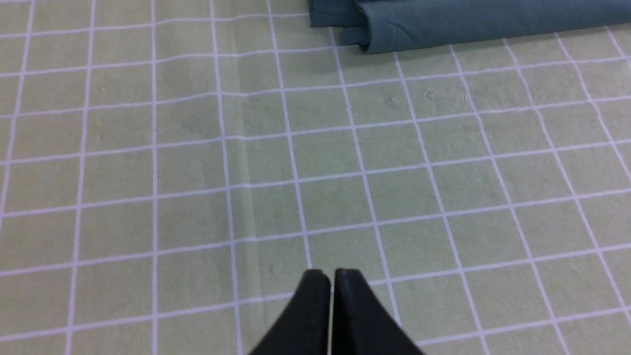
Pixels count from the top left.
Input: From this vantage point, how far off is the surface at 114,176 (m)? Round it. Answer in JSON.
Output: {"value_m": 0.32}
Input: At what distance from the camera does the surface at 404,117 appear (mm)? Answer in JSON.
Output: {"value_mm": 354}
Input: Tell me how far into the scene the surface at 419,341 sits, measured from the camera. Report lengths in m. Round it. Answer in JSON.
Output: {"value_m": 0.28}
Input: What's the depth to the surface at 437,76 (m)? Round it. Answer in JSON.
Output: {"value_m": 0.37}
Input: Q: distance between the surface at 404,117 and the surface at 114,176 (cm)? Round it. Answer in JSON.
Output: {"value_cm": 21}
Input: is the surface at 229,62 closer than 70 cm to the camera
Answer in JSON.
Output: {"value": true}
